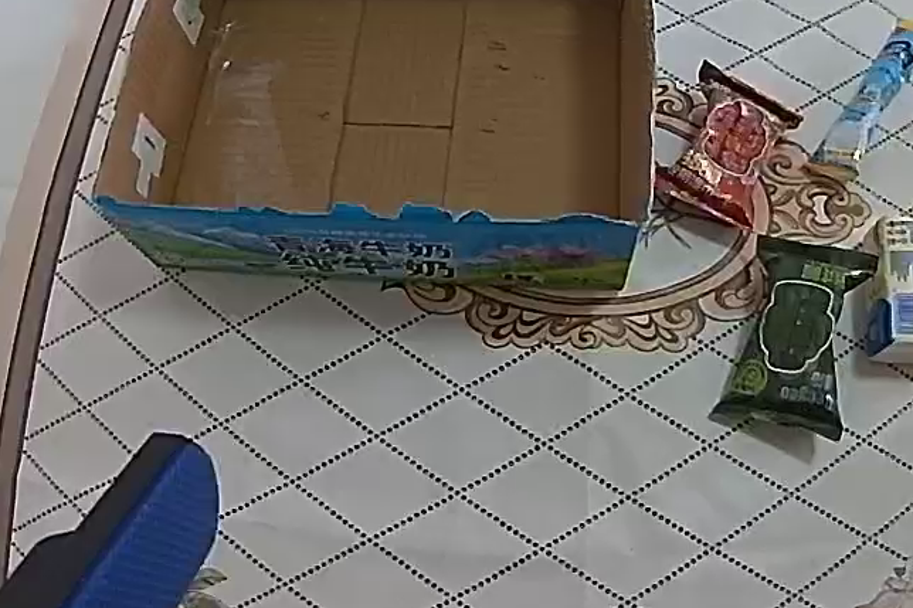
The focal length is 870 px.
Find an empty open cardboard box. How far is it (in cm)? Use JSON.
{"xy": [407, 87], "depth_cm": 61.6}
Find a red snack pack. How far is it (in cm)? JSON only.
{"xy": [729, 143], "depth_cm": 59.1}
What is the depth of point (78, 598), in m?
0.078
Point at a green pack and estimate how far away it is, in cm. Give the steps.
Location: (790, 342)
Edges: (777, 423), (812, 245)
Apparent size = √((812 - 777)² + (423 - 245)²) = 181 px
Real size ≈ 11.5 cm
Distance from the camera = focal length × real size / apparent size = 870 × 11.5 / 181 = 55.3 cm
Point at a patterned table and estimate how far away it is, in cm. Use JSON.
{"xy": [535, 526], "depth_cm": 48.9}
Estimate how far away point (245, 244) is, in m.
0.499
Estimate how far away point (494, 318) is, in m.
0.550
